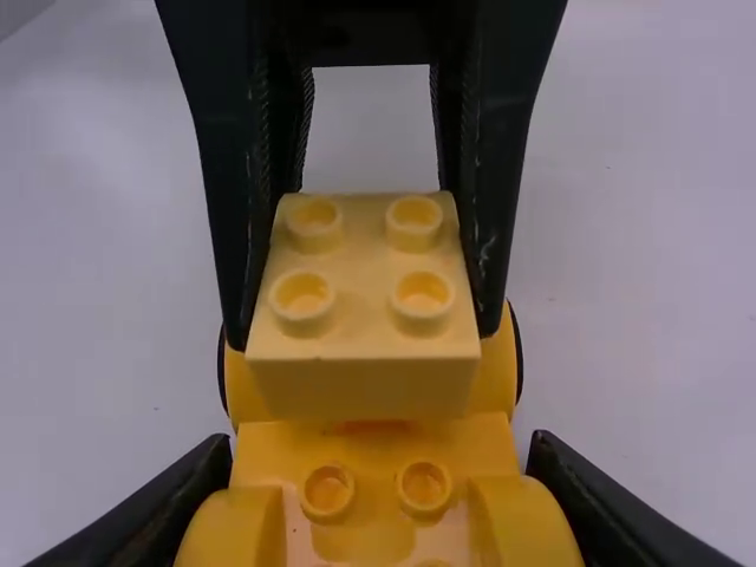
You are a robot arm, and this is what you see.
In this image, how far are the gripper's fingertips from the pale-yellow block at pixel (363,333), in cm? Leave out the unit.
4.0

